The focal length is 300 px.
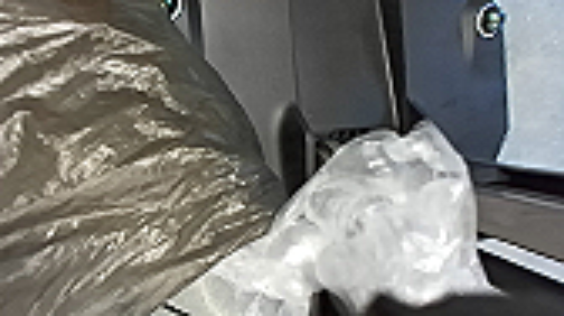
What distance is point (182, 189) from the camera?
126 mm

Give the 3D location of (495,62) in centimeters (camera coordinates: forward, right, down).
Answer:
(55.6, 39.0, -17.5)

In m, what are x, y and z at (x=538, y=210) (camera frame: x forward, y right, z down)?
(0.194, 0.164, 0.033)

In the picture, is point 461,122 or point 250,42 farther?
point 461,122

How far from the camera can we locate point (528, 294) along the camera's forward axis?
0.570 ft

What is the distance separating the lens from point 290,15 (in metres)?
0.472

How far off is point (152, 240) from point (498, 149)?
630 millimetres

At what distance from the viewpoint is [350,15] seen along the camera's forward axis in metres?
0.514

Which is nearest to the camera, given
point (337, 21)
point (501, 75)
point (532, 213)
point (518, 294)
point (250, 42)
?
point (518, 294)

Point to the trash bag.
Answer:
(109, 152)

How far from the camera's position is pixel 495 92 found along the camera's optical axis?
55.9 centimetres

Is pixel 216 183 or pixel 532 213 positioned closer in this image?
pixel 216 183

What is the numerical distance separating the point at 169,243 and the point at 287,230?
1.88 inches

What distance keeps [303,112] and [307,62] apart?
0.081 metres

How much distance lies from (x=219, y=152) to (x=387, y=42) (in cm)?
47.5

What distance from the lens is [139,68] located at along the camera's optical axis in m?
0.137

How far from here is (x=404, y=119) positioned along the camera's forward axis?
19.70 inches

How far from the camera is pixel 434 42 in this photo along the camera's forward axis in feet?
1.681
